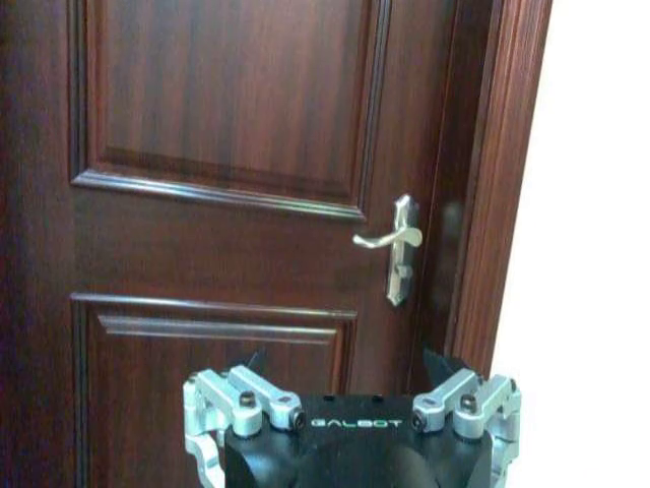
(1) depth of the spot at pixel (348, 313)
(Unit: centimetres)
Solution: Its depth is about 62.1 centimetres.
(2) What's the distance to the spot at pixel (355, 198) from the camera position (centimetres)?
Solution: Around 58.8 centimetres.
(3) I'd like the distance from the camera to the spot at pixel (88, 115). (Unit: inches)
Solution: Around 19.1 inches.
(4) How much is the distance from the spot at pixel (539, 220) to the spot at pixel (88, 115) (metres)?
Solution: It's about 0.714 metres.
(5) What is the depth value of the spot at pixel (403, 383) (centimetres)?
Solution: It's 66.3 centimetres away.
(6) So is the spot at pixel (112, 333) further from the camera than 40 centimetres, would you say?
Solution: yes
